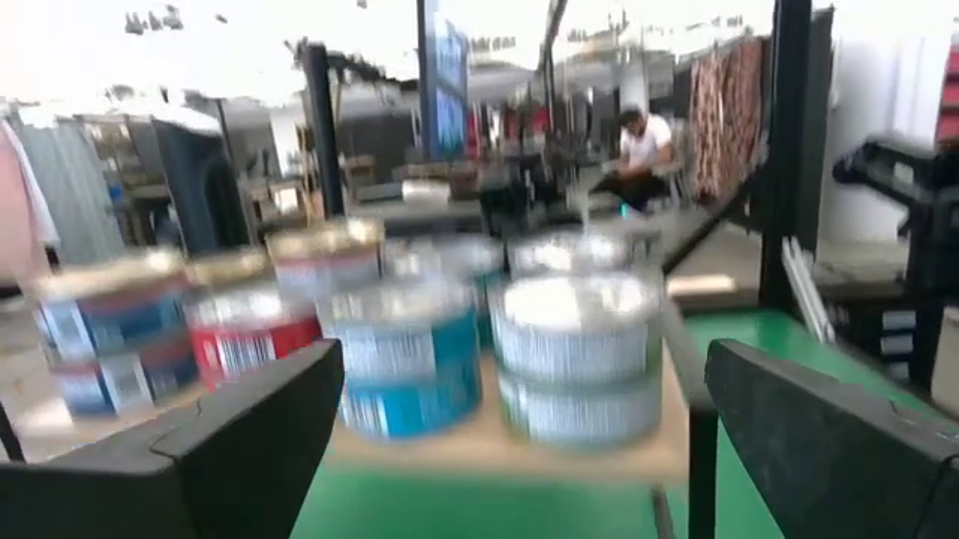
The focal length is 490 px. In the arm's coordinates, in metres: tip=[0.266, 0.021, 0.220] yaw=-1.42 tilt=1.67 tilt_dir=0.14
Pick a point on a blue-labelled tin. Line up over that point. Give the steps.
Blue-labelled tin: at (408, 410)
Spot straight below the gripper: (539, 497)
Offset right in the picture ~ -0.055 m
Offset up in the picture ~ 0.116 m
Picture right, in the arm's axes = (cos(yaw), sin(yaw)) = (cos(-1.42), sin(-1.42)) = (0.150, -0.989)
Picture up, in the arm's axes = (-sin(yaw), cos(yaw)) = (0.989, 0.150)
Move = offset right * picture right + offset up * picture up = -0.055 * (0.150, -0.989) + 0.116 * (0.989, 0.150) = (0.106, 0.072) m
New position = tip + move = (0.266, 0.021) + (0.106, 0.072) = (0.372, 0.093) m
Distance to move = sqrt(0.106**2 + 0.072**2) = 0.128 m
Lined up before moving (within 0.02 m)? 0.128 >= 0.02, so no
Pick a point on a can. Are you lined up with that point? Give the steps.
Can: at (255, 324)
Spot straight below the gripper: (539, 497)
Offset right in the picture ~ -0.133 m
Offset up in the picture ~ 0.136 m
Picture right, in the arm's axes = (cos(yaw), sin(yaw)) = (cos(-1.42), sin(-1.42)) = (0.150, -0.989)
Picture up, in the arm's axes = (-sin(yaw), cos(yaw)) = (0.989, 0.150)
Move = offset right * picture right + offset up * picture up = -0.133 * (0.150, -0.989) + 0.136 * (0.989, 0.150) = (0.115, 0.152) m
New position = tip + move = (0.266, 0.021) + (0.115, 0.152) = (0.381, 0.173) m
Distance to move = sqrt(0.115**2 + 0.152**2) = 0.191 m
Lined up (within 0.02 m)? 0.191 >= 0.02, so no
